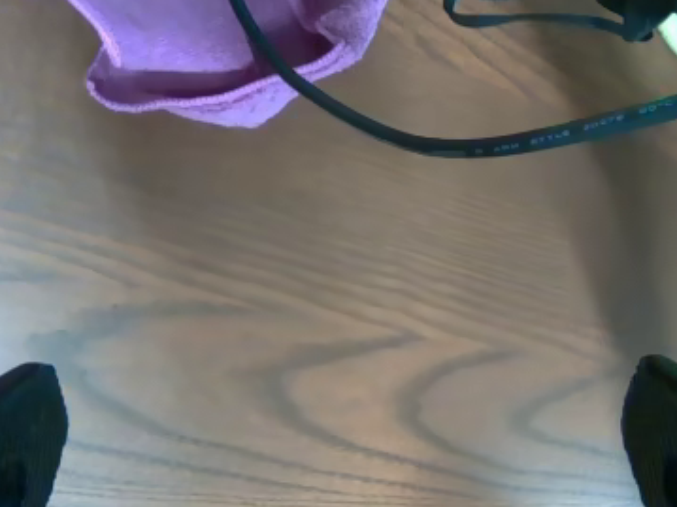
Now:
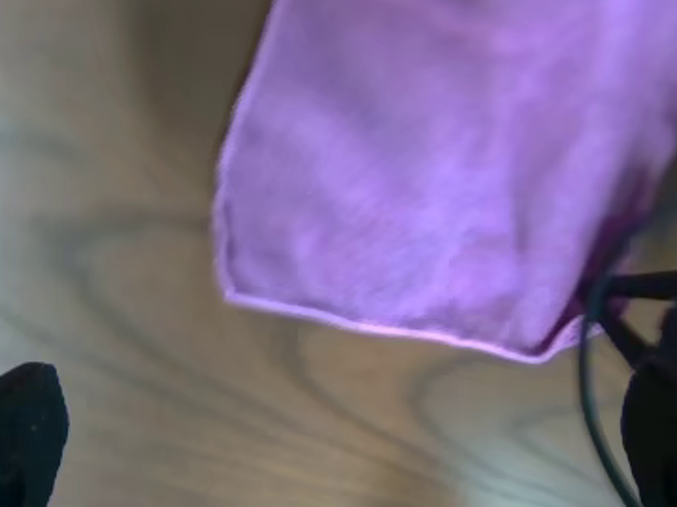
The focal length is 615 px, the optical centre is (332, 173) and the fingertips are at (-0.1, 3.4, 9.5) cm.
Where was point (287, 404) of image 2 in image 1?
[293, 449]
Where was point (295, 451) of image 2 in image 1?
[313, 491]
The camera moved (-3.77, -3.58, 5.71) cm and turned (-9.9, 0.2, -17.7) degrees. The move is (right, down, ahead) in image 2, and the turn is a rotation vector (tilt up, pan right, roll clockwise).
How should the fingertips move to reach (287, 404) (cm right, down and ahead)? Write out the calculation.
Match in image 1: (293, 449)
Lens distortion: small
With the camera's turn undone = (293, 449) rotated by (9.9, -0.2, 17.7) degrees = (231, 308)
Parallax in y = 308 - 404 = -96 px
Pixels from centre = 308 - 173 = 135 px
Depth = (focal length · move down - pixels from centre · move ahead) / parallax = (615 · (-3.58) - 135 · 5.71) / (-96) = (-2201.7 - 770.85) / (-96) = -2972.55 / (-96) = 31.0 cm
Right of the camera = (x - centre x) · depth / focal length = (287 - 332) · 31.0 / 615 = -2.3 cm
Down from the camera = (y - centre y) · depth / focal length = (404 - 173) · 31.0 / 615 = 11.6 cm
From the fingertips = (right, down, depth) - fingertips = (-2.3, 11.6, 31.0) - (-0.1, 3.4, 9.5) = (-2.2, 8.2, 21.5) cm
Would closing now pinch that exact spot? no
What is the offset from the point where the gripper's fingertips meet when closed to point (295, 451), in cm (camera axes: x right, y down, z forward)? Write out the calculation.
Match in image 1: (313, 491)
Lens distortion: small
With the camera's turn undone = (313, 491) rotated by (9.9, -0.2, 17.7) degrees = (238, 349)
Parallax in y = 349 - 451 = -102 px
Pixels from centre = 349 - 173 = 176 px
Depth = (focal length · move down - pixels from centre · move ahead) / parallax = (615 · (-3.58) - 176 · 5.71) / (-102) = (-2201.7 - 1004.96) / (-102) = -3206.66 / (-102) = 31.4 cm
Right of the camera = (x - centre x) · depth / focal length = (295 - 332) · 31.4 / 615 = -1.9 cm
Down from the camera = (y - centre y) · depth / focal length = (451 - 173) · 31.4 / 615 = 14.2 cm
From the fingertips = (right, down, depth) - fingertips = (-1.9, 14.2, 31.4) - (-0.1, 3.4, 9.5) = (-1.8, 10.8, 21.9) cm
Would closing now pinch that exact spot? no
